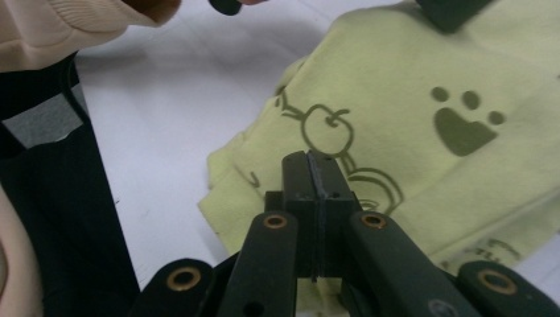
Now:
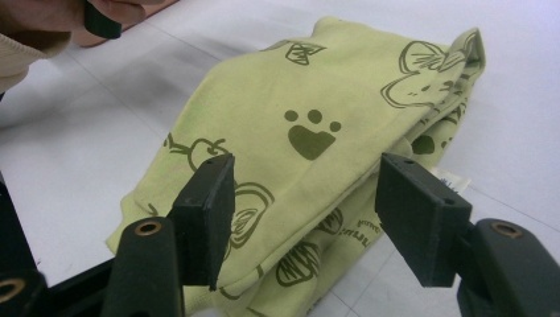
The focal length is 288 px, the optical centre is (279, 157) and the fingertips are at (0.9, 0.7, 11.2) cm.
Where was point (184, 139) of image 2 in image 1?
[299, 101]
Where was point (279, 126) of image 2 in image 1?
[422, 105]
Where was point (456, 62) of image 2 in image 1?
out of view
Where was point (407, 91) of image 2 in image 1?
out of view
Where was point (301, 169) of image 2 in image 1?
[445, 165]
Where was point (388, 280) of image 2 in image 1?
out of view
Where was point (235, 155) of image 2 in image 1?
[360, 132]
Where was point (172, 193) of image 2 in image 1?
[278, 164]
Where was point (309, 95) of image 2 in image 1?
[465, 71]
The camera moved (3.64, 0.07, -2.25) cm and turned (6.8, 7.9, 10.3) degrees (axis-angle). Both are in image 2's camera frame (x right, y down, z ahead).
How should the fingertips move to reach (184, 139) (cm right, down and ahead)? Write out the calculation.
Same point in image 1: (299, 101)
Lens distortion: small
Without the rotation = (299, 101) rotated by (-6.8, -7.9, -10.3) degrees = (252, 137)
Parallax in x = 252 - 184 = 68 px
Pixels from centre = 252 - 279 = -27 px
Depth = (focal length · move right - pixels from centre · move ahead) / parallax = (288 · 3.64 - (-27) · (-2.25)) / 68 = (1048.32 - 60.75) / 68 = 987.57 / 68 = 14.5 cm
Right of the camera = (x - centre x) · depth / focal length = (184 - 279) · 14.5 / 288 = -4.8 cm
Down from the camera = (y - centre y) · depth / focal length = (139 - 157) · 14.5 / 288 = -0.9 cm
From the fingertips = (right, down, depth) - fingertips = (-4.8, -0.9, 14.5) - (0.9, 0.7, 11.2) = (-5.7, -1.6, 3.3) cm
Between the fingers? no
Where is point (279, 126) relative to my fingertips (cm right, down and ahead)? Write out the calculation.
Same point in image 1: (422, 105)
Lens distortion: small
Without the rotation = (422, 105) rotated by (-6.8, -7.9, -10.3) degrees = (366, 122)
Parallax in x = 366 - 279 = 87 px
Pixels from centre = 366 - 279 = 87 px
Depth = (focal length · move right - pixels from centre · move ahead) / parallax = (288 · 3.64 - 87 · (-2.25)) / 87 = (1048.32 - (-195.75)) / 87 = 1244.07 / 87 = 14.3 cm
Right of the camera = (x - centre x) · depth / focal length = (279 - 279) · 14.3 / 288 = 0.0 cm
Down from the camera = (y - centre y) · depth / focal length = (126 - 157) · 14.3 / 288 = -1.5 cm
From the fingertips = (right, down, depth) - fingertips = (0.0, -1.5, 14.3) - (0.9, 0.7, 11.2) = (-0.9, -2.2, 3.1) cm
Between the fingers? no
